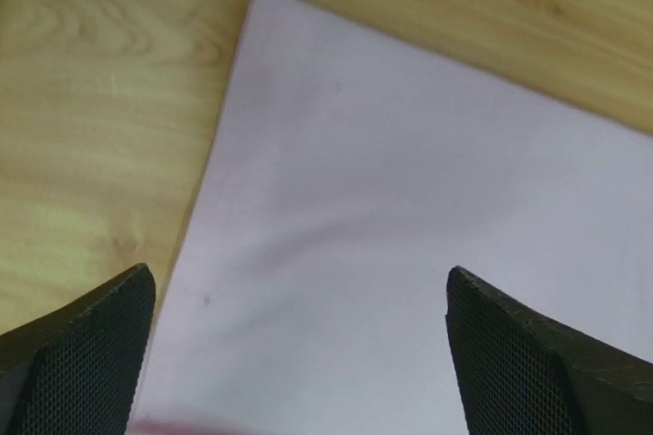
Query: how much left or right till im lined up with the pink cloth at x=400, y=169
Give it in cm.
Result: right 4.5
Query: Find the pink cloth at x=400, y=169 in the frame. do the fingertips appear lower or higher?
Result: lower
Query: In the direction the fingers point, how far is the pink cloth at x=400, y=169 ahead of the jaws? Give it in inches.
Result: 3.9
